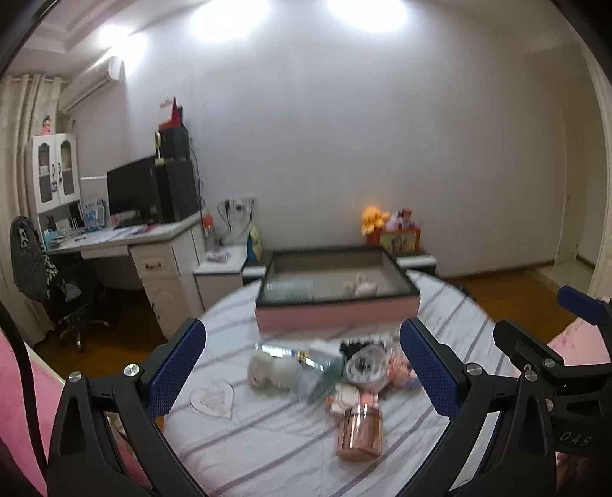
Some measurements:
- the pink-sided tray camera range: 366 mm
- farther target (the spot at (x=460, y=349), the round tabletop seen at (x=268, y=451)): the spot at (x=460, y=349)
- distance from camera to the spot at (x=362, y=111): 1279 mm
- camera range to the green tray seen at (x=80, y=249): not found
